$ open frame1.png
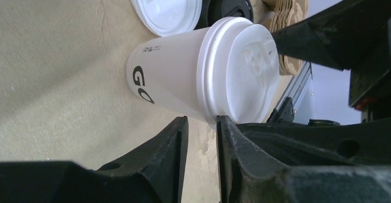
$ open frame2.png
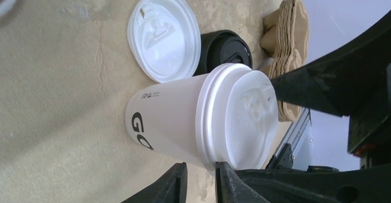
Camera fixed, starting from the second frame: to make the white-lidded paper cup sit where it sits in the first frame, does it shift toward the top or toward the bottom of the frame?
toward the top
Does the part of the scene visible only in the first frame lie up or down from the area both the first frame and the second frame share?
down
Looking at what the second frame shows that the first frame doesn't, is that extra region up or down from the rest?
up
